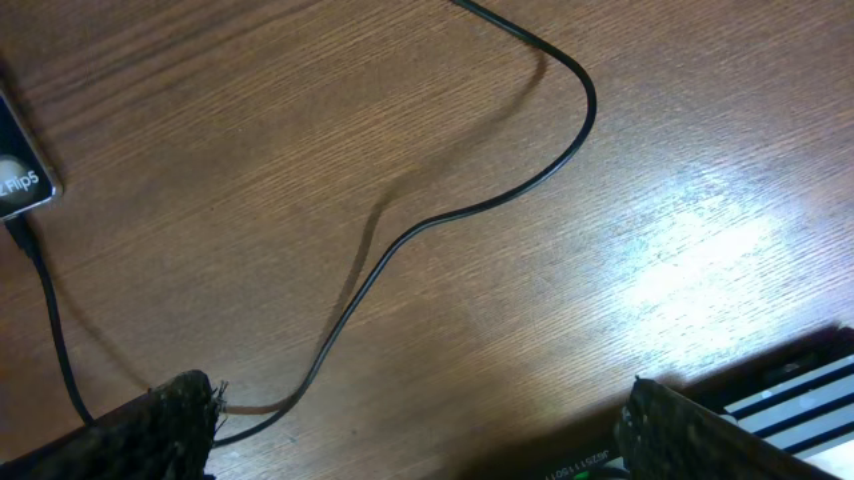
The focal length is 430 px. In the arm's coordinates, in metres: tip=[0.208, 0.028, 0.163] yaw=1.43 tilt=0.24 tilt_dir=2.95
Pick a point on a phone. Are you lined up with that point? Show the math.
Phone: pixel (31, 187)
Spot straight below the gripper: (421, 242)
Gap right in the picture ~ -0.231 m
Gap up in the picture ~ 0.033 m
Picture right, in the arm's axes = (cos(yaw), sin(yaw)) = (cos(1.43), sin(1.43)) = (0.140, 0.990)
Picture up, in the arm's axes = (-sin(yaw), cos(yaw)) = (-0.990, 0.140)
Move = gap right * picture right + gap up * picture up = -0.231 * (0.140, 0.990) + 0.033 * (-0.990, 0.140) = (-0.065, -0.224) m
New position = tip + move = (0.208, 0.028) + (-0.065, -0.224) = (0.143, -0.196) m
Length of the move = sqrt((-0.065)**2 + (-0.224)**2) = 0.233 m
Lined up (within 0.02 m)? 0.233 >= 0.02, so no
